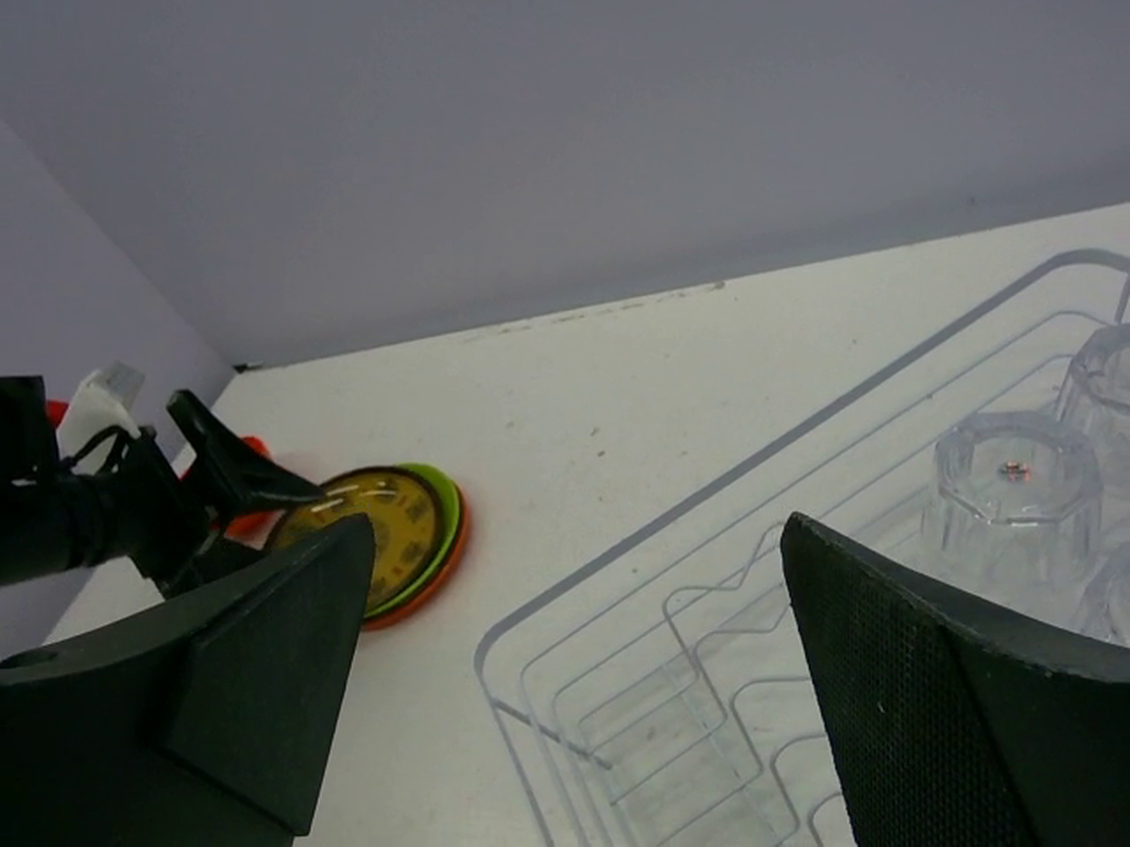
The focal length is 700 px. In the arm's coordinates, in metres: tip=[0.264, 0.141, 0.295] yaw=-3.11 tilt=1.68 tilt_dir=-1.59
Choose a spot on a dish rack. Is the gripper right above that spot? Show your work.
Dish rack: at (648, 689)
Spot straight below the gripper: below the image
Gap right in the image ≈ -0.067 m
Gap up in the image ≈ 0.103 m
Image right, in the arm's axes = (cos(yaw), sin(yaw)) = (cos(-3.11), sin(-3.11)) = (-1.000, -0.032)
Image up, in the arm's axes = (-sin(yaw), cos(yaw)) = (0.032, -1.000)
Move = gap right · image right + gap up · image up = -0.067 · (-1.000, -0.032) + 0.103 · (0.032, -1.000) = (0.070, -0.101) m
Target = tip + move = (0.264, 0.141) + (0.070, -0.101) = (0.334, 0.040) m
Length of the move = √(0.070² + (-0.101)²) = 0.123 m
Lined up (within 0.02 m)? 0.123 ≥ 0.02, so no
